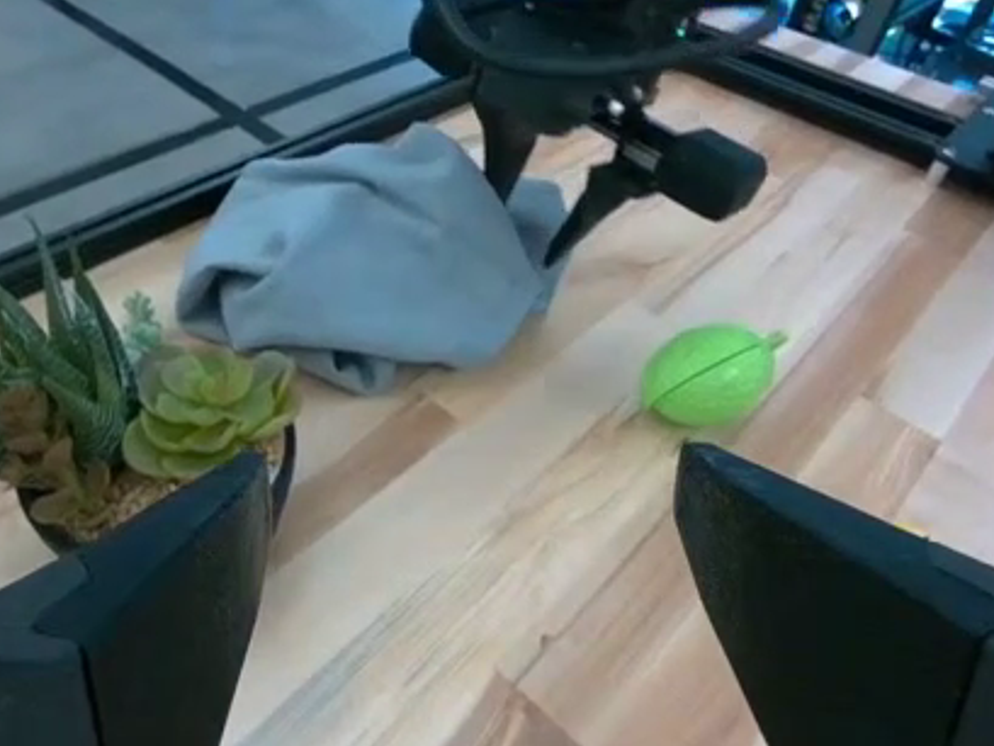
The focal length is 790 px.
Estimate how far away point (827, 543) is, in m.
0.073
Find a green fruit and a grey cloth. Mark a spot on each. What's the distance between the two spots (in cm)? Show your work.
Green fruit: pixel (710, 373), depth: about 38.0 cm
Grey cloth: pixel (365, 268), depth: about 39.3 cm
Offset in the image plane: about 17.5 cm
Depth offset = 39.3 - 38.0 = 1.3 cm
Total distance = sqrt(offset in the image plane^2 + depth offset^2) = sqrt(17.5^2 + 1.3^2) = 17.5 cm
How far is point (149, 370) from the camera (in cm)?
29.7
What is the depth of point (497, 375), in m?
0.421
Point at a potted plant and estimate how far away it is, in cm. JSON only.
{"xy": [93, 414], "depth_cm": 26.4}
